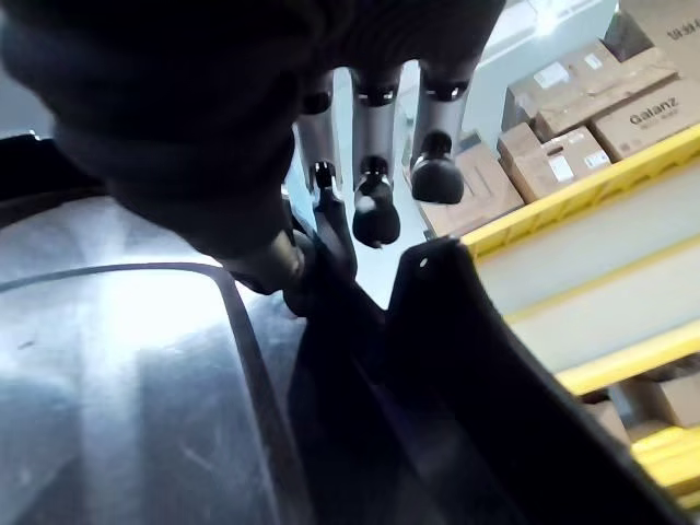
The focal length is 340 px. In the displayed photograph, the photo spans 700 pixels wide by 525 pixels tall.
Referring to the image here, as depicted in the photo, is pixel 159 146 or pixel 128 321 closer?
pixel 159 146

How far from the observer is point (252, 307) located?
0.448 feet

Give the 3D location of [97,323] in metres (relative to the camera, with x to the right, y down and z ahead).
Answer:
(-0.109, 0.021, 0.157)

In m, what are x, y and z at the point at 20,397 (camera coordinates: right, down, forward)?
(-0.120, 0.046, 0.129)

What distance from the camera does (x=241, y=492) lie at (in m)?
0.097

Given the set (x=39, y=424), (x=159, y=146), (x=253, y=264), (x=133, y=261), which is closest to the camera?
(x=159, y=146)

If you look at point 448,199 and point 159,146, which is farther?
point 448,199

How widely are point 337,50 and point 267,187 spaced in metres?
0.033

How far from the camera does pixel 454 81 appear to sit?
10.4 centimetres

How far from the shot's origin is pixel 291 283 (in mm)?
97

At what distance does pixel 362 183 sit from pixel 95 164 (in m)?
0.091

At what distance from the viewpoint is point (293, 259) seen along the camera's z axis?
0.301 ft

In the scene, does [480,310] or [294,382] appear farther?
[294,382]

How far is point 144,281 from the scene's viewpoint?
0.526 feet

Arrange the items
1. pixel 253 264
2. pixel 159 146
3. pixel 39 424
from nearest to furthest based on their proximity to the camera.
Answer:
1. pixel 159 146
2. pixel 253 264
3. pixel 39 424

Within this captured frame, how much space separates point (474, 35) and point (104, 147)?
3.17 inches

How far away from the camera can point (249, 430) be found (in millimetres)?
103

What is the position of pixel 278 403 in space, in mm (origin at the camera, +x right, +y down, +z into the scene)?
(-17, 39, 105)

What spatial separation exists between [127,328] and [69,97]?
0.385ft

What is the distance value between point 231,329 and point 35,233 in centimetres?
16.9

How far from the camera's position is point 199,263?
16.2cm

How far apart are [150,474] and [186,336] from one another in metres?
0.046

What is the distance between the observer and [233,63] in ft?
0.158
